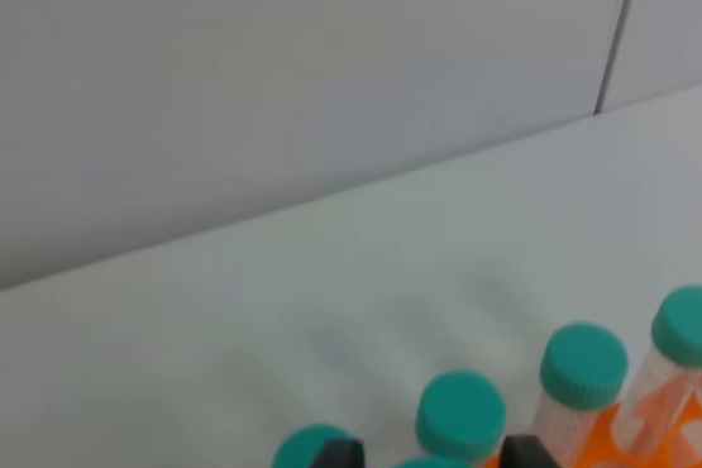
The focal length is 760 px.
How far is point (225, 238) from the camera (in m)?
0.35
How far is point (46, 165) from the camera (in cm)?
30.0
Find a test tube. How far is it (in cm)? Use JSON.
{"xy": [583, 368], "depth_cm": 18.4}
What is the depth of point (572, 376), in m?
0.18
